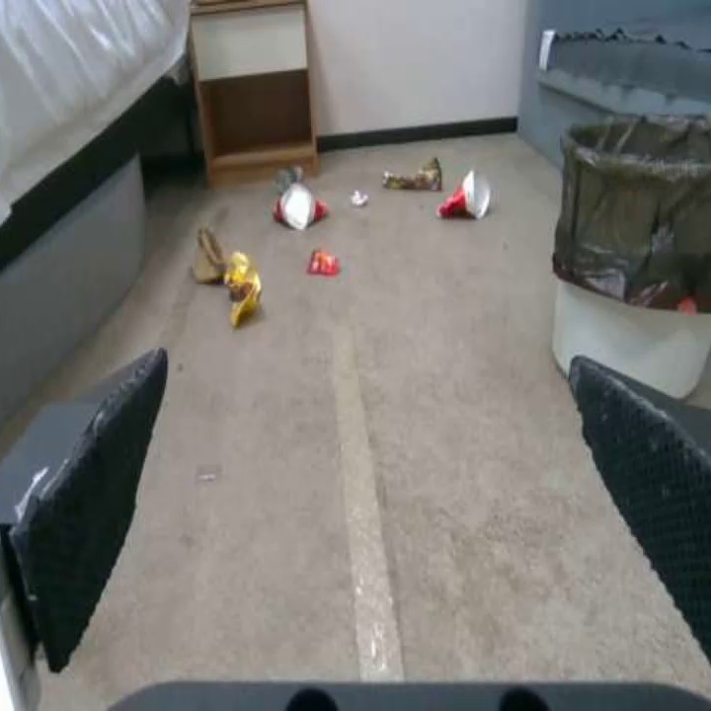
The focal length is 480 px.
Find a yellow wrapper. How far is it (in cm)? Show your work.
Pixel: (243, 282)
Edge pixels: (238, 252), (247, 316)
Size in the image = √((247 - 238)² + (316 - 252)²) = 65 px
Physical size ≈ 13.2 cm
Depth = focal length · physical size / size in the image = 480 · 13.2 / 65 = 97.5 cm
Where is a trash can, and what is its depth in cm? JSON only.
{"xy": [665, 198], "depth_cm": 53.6}
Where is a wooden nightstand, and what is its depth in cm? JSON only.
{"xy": [250, 42], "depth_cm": 146.7}
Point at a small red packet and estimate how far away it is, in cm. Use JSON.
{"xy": [322, 263], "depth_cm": 106.8}
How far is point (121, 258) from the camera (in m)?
1.048
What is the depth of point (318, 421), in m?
0.688
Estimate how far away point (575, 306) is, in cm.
67.8
